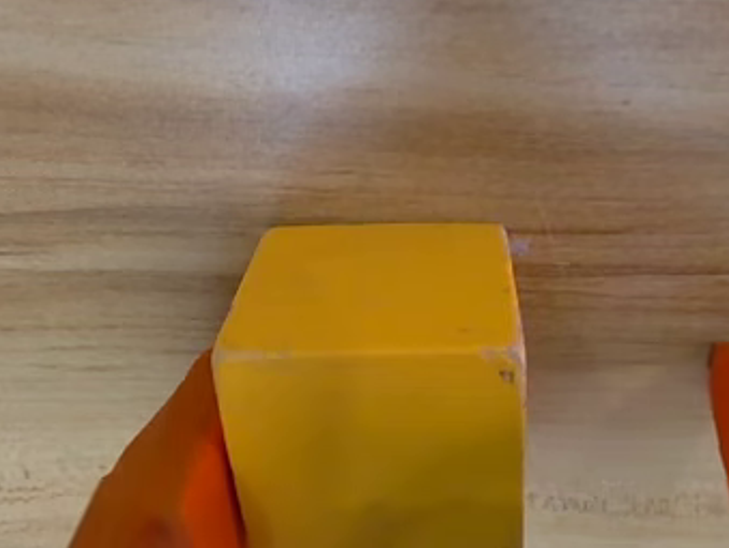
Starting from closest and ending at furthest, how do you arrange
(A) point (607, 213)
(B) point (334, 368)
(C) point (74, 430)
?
(B) point (334, 368) → (A) point (607, 213) → (C) point (74, 430)

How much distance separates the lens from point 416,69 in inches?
5.02

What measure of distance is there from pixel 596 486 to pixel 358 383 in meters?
0.077

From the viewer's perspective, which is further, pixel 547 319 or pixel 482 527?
pixel 547 319

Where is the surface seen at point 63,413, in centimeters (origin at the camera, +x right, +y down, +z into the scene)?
(-5.5, 2.6, 16.0)

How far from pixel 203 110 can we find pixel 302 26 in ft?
0.066

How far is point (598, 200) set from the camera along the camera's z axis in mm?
134

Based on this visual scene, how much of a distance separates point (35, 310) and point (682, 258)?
11.1 centimetres

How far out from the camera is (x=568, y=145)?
13.0 cm

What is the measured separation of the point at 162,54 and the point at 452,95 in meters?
0.043

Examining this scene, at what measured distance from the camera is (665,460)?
15.6 cm

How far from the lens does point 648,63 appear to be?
4.88 inches

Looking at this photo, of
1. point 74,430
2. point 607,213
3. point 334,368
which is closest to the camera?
point 334,368

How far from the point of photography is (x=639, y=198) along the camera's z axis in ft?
0.438

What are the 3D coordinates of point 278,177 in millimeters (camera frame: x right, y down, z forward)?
(-13, -15, 137)

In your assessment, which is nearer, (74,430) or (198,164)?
(198,164)

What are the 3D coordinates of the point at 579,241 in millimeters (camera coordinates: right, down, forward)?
(36, -5, 137)

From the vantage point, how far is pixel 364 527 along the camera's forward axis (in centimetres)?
11.5

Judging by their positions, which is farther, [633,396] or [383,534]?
[633,396]

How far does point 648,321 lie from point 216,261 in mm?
75

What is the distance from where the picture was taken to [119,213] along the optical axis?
0.463ft

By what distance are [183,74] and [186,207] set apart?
0.070ft

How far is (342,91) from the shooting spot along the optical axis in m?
0.130
